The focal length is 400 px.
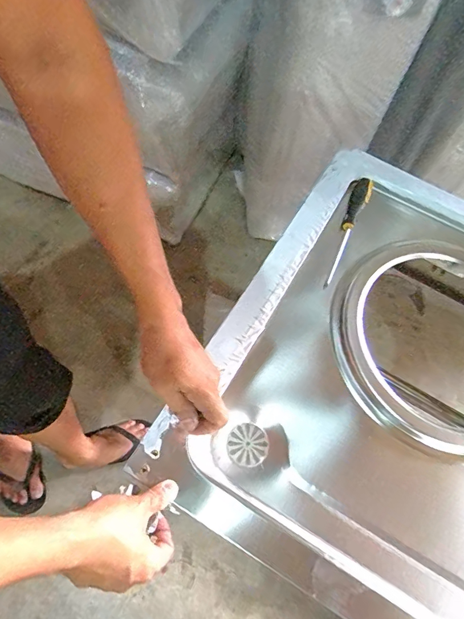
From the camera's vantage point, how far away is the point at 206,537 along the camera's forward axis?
3.431ft

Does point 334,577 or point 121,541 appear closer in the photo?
point 121,541

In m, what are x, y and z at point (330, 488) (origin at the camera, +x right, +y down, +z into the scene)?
(0.123, 0.224, 0.497)

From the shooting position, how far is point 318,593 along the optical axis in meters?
0.414

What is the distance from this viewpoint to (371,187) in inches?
27.08

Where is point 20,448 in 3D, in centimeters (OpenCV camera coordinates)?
(-55.7, 36.8, 104.9)

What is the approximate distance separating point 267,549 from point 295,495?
0.257ft

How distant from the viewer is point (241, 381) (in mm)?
554

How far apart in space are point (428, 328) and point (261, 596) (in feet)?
3.213

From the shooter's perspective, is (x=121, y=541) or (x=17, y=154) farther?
(x=17, y=154)

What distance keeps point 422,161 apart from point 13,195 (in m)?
1.412

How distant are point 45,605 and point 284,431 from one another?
2.849 ft

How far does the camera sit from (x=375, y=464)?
20.23 inches

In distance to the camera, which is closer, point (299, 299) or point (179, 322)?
point (179, 322)

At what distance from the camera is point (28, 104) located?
0.314 metres

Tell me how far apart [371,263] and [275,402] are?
0.884ft

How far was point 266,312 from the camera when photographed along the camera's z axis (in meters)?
0.561

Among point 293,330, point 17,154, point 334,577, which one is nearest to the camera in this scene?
point 334,577

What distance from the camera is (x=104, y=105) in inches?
12.83

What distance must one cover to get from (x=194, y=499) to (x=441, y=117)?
1000mm

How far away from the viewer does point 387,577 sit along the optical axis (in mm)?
459

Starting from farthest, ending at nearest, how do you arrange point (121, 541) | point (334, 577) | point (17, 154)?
1. point (17, 154)
2. point (334, 577)
3. point (121, 541)

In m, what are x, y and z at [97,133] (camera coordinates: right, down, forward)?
(-0.113, -0.147, 0.332)
